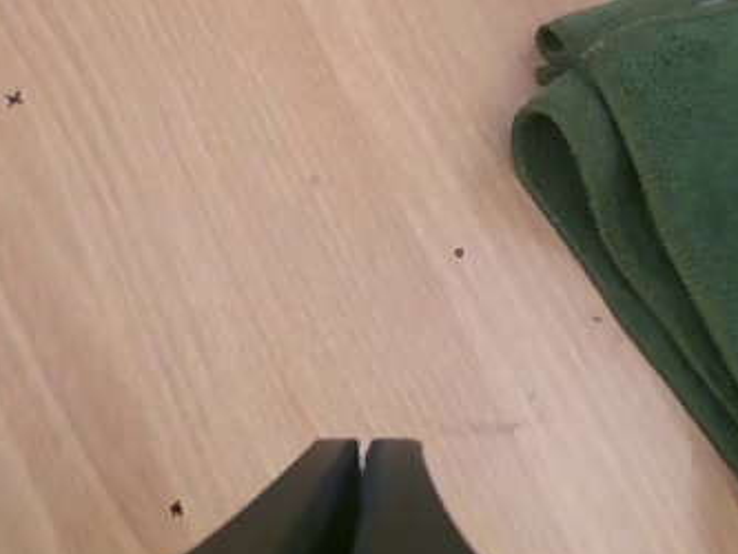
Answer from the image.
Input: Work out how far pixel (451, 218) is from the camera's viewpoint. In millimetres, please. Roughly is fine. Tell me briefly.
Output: Roughly 270 mm from the viewpoint.
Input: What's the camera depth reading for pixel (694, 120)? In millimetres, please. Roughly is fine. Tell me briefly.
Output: I'd say 276 mm.
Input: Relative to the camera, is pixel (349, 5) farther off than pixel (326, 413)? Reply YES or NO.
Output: YES
